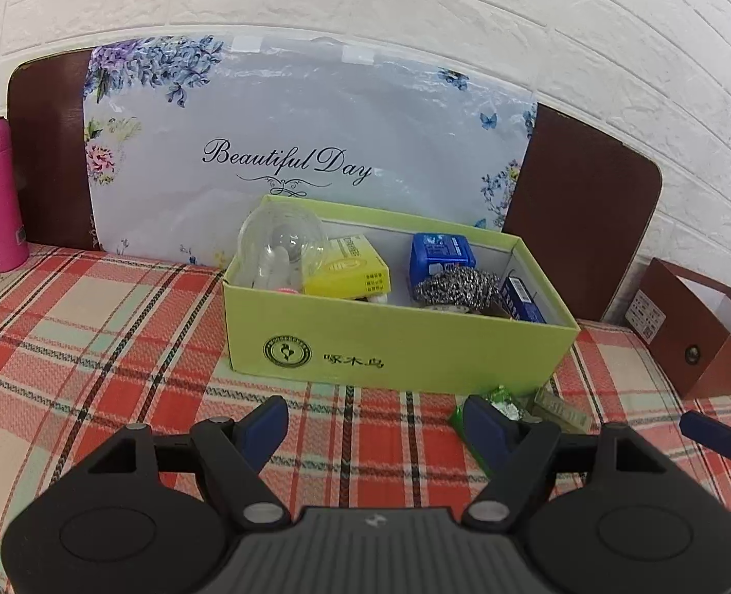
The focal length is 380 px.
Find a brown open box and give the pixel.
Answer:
(710,331)

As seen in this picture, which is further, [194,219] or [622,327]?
[622,327]

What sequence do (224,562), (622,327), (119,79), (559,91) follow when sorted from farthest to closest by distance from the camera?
(622,327), (559,91), (119,79), (224,562)

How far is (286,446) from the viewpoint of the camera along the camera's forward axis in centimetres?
24.9

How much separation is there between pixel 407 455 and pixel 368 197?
249 millimetres

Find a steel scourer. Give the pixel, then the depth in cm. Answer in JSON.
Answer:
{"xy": [456, 287], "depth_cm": 32.3}

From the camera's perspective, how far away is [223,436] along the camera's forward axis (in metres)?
0.088

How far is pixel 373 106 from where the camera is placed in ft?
1.082

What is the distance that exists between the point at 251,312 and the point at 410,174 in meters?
0.215

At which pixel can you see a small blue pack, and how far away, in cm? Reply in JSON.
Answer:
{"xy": [522, 298], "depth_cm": 34.9}

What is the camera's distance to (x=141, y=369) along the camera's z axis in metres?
0.271

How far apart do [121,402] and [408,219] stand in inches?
12.35

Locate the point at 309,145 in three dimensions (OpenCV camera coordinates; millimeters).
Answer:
(-55, -147, 349)

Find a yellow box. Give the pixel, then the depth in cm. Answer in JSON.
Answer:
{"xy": [348, 272], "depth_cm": 29.1}

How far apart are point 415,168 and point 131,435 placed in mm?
345

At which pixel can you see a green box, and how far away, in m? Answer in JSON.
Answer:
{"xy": [396, 344], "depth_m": 0.276}

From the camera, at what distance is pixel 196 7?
0.910 ft

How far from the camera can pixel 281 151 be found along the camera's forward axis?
35.1 cm

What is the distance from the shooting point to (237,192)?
374 mm

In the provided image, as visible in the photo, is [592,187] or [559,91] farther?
[592,187]

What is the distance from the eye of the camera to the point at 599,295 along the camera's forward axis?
45.3cm

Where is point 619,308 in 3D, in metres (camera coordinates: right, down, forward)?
(0.381, 0.015, 0.484)

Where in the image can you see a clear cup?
[281, 244]
